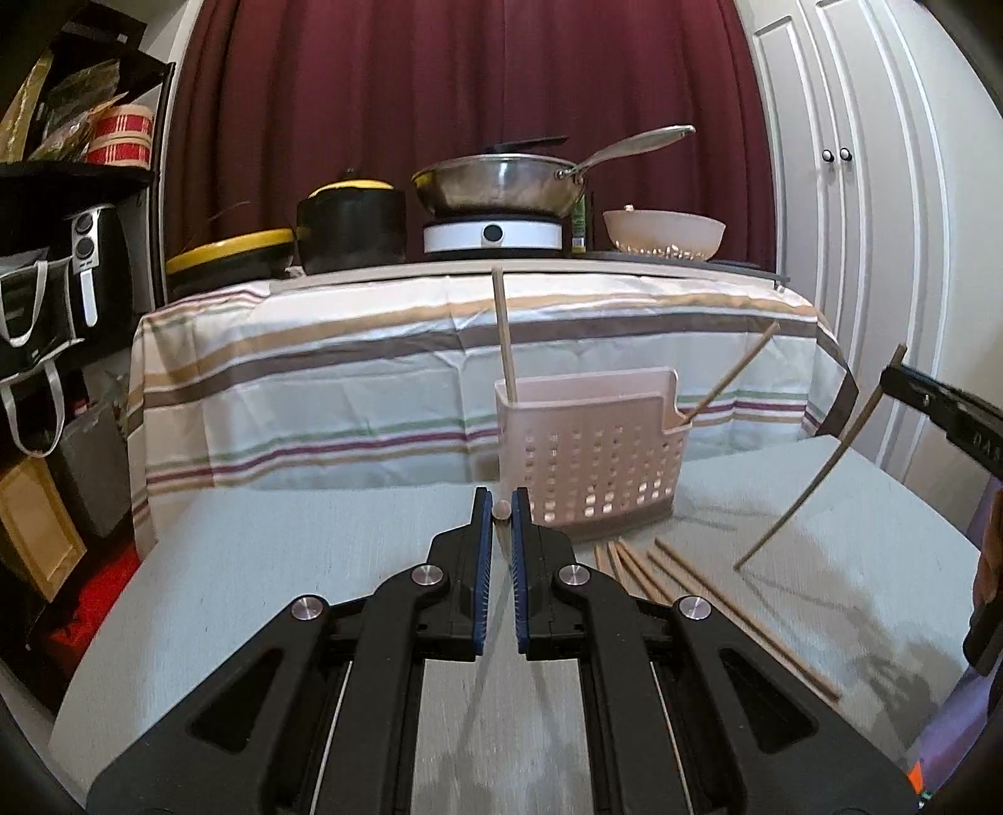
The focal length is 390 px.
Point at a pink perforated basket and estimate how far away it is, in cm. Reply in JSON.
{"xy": [589, 452], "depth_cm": 32.0}
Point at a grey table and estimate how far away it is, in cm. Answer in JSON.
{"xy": [282, 564], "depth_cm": 31.2}
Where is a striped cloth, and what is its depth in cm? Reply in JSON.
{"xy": [375, 375], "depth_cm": 49.8}
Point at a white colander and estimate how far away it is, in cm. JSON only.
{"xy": [664, 235], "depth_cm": 55.1}
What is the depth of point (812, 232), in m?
0.753
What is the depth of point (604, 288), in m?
0.507
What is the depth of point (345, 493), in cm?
42.7
